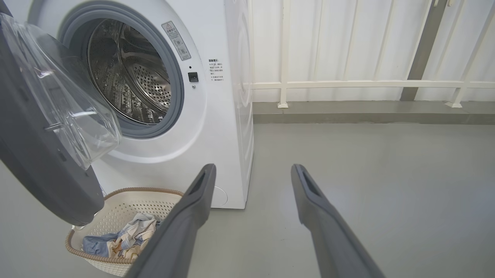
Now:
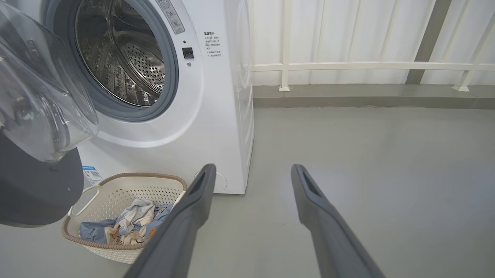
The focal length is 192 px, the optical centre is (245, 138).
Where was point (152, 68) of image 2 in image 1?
[157, 87]
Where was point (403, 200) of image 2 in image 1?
[400, 216]
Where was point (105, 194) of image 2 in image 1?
[109, 208]
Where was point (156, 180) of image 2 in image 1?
[158, 195]
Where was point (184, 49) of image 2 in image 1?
[189, 73]
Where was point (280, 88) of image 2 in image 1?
[278, 105]
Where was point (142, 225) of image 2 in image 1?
[144, 240]
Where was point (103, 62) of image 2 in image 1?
[111, 81]
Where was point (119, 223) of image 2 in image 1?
[121, 237]
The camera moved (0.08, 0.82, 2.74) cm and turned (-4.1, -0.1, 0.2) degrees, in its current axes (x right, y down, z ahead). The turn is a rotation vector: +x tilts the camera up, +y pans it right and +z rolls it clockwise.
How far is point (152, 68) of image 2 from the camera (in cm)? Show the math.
In image 1: (157, 87)
Lens distortion: small
Without the rotation = (157, 87) rotated by (4.1, 0.1, -0.2) degrees = (155, 72)
Parallax in y = 72 − 68 = 4 px, too small to triangulate
Depth ≈ 70.1 cm
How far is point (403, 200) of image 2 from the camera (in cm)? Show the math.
In image 1: (400, 216)
Lens distortion: too large to triangulate
Depth ≈ 57.3 cm
